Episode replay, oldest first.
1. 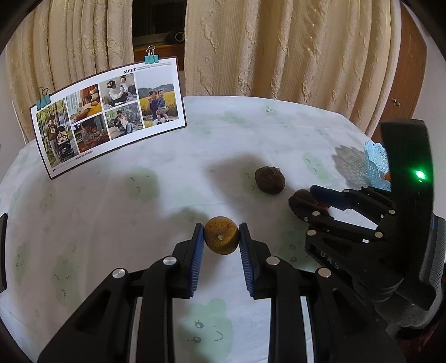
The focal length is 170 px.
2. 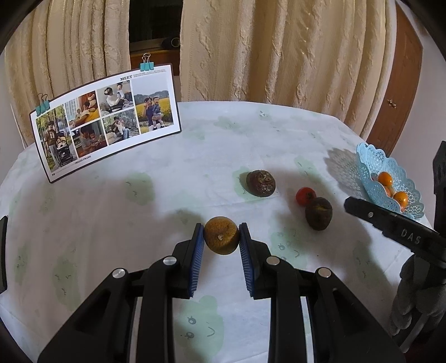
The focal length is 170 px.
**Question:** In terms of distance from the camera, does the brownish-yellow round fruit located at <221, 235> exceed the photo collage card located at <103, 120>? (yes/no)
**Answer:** no

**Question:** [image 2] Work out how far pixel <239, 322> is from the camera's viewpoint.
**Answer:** Roughly 11 cm from the viewpoint.

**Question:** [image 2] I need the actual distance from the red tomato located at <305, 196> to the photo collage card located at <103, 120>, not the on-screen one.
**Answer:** About 34 cm.

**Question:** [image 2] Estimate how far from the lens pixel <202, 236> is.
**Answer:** The depth is 11 cm.

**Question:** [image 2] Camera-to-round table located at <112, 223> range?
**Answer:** Somewhere near 17 cm.

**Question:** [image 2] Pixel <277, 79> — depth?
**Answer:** Approximately 62 cm.

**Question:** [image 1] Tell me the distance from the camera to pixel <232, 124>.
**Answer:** 33 cm or so.

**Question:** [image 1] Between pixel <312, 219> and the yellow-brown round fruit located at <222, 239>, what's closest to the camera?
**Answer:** It's the yellow-brown round fruit located at <222, 239>.

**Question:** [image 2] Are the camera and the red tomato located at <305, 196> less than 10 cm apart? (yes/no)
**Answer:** no

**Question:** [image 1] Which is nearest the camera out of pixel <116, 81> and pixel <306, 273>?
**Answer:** Pixel <306, 273> is the nearer one.

